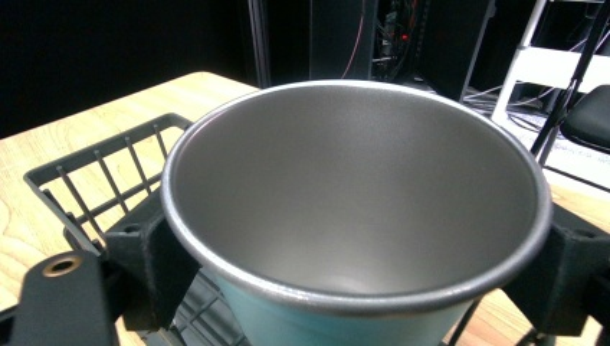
**Compared to point x=118, y=22, how much farther from the lens is point x=510, y=20?**
52.4 centimeters

**How far away does point x=115, y=209 sit from the point where this was shot?**
28.9 centimeters

**Give the depth of point x=164, y=20 relative to the camera.**
118.1 centimeters

**Point x=420, y=80 vs point x=135, y=25, which is nearer the lens?**
point x=135, y=25

**Next, the distance between point x=118, y=22 and point x=133, y=61.**
13.5 centimeters

**What's the 3D distance point x=420, y=80 to point x=135, y=25?**
161.2 centimeters

